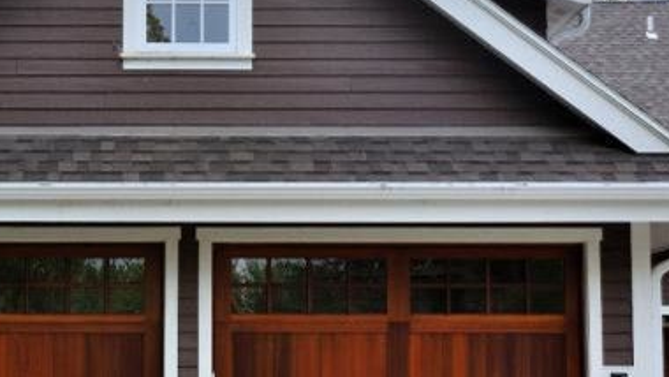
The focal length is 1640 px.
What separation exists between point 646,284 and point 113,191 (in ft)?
12.4

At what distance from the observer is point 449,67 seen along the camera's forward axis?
1204 centimetres

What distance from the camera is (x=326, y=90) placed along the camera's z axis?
12.0 metres

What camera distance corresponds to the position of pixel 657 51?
68.0 ft

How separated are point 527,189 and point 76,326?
3.21 m

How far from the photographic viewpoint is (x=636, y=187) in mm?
11003

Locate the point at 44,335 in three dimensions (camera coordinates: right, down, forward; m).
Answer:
(-2.01, 1.02, 11.27)

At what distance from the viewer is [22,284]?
1130 cm

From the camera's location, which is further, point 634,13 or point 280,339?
point 634,13

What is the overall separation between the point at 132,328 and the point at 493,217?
2.59 meters

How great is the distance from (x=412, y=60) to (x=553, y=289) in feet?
6.33

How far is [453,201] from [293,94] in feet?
5.55

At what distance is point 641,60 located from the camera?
66.7ft

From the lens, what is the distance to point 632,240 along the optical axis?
456 inches

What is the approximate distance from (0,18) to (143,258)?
2041 millimetres

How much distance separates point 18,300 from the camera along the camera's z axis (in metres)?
11.3

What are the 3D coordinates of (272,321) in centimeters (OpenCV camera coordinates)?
(-43, 93, 1144)

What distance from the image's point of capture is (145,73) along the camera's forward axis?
1184 cm

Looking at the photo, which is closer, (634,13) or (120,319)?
(120,319)

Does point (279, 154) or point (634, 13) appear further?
point (634, 13)

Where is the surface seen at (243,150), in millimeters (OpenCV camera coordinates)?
(-631, -264, 11432)
